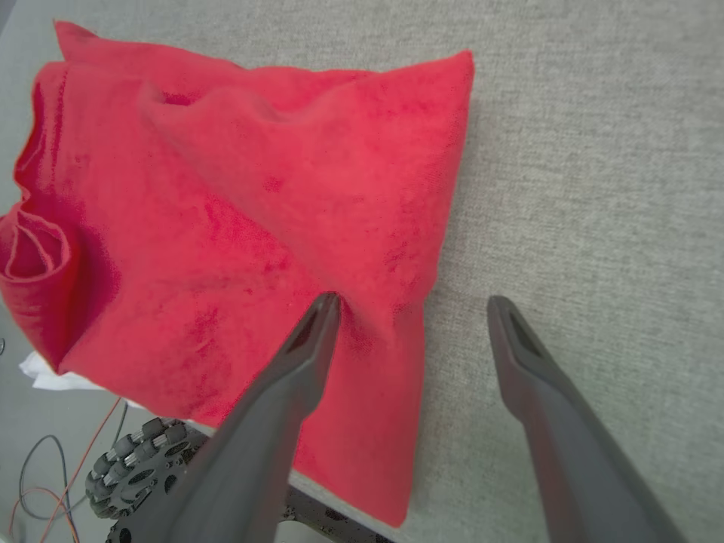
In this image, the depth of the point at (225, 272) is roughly 5.7 inches.
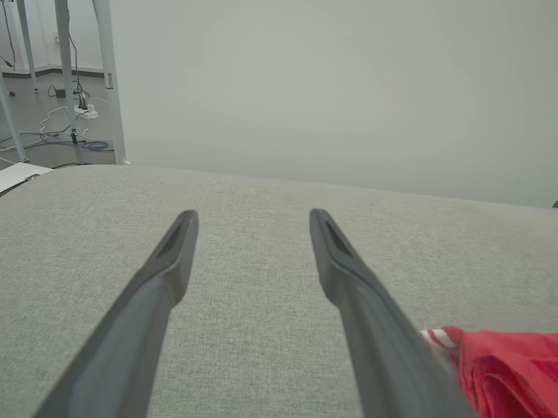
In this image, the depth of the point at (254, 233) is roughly 12.9 inches.
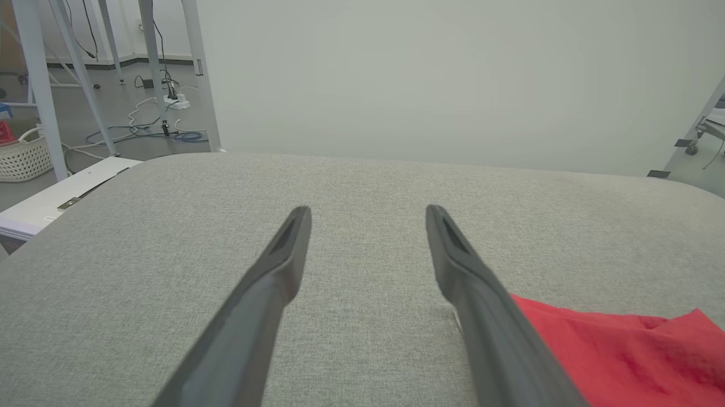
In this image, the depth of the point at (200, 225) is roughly 12.1 inches.
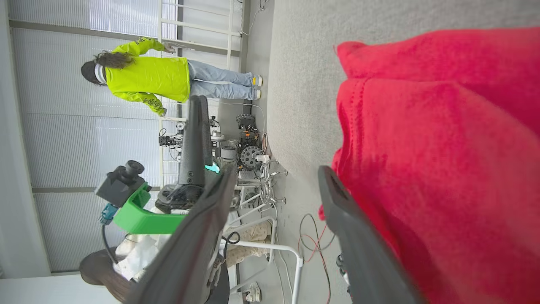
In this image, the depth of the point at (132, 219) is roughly 7.7 inches.
